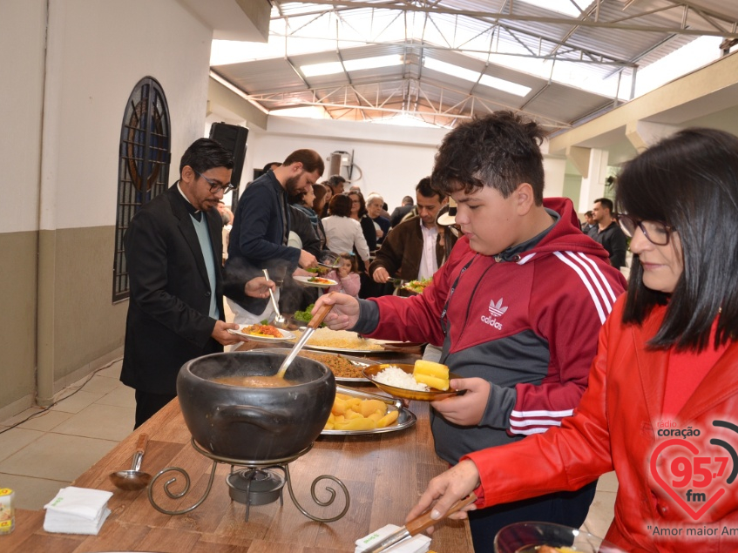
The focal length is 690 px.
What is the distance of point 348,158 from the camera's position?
1774 centimetres

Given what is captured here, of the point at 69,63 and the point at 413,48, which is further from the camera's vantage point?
the point at 413,48

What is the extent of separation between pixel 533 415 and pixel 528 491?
24 cm

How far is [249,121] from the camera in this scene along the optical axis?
1550cm

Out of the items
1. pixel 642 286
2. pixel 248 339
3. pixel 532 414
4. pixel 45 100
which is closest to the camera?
pixel 642 286

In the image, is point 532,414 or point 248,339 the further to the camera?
point 248,339

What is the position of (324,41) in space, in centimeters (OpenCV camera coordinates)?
(-78, -410, 1210)

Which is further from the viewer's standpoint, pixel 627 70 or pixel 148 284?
pixel 627 70

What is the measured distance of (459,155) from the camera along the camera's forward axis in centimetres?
166

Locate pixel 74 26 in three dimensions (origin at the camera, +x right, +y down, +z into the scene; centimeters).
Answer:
(-199, -169, 466)

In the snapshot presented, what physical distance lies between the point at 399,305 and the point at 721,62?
787cm

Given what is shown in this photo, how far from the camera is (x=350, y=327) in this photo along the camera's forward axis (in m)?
2.13

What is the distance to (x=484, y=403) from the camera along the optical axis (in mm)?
1526

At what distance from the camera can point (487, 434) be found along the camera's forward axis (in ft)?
5.64

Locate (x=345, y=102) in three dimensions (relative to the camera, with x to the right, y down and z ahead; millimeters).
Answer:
(-590, -4366, 17400)

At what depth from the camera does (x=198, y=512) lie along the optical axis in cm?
128

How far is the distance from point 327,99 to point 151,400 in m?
15.4

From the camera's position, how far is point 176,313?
8.79ft

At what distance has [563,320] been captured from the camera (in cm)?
158

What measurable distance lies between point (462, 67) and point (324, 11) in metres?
4.21

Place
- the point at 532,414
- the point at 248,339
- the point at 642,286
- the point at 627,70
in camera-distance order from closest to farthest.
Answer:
1. the point at 642,286
2. the point at 532,414
3. the point at 248,339
4. the point at 627,70

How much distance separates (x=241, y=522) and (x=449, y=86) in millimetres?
15479

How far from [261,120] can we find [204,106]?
897 cm
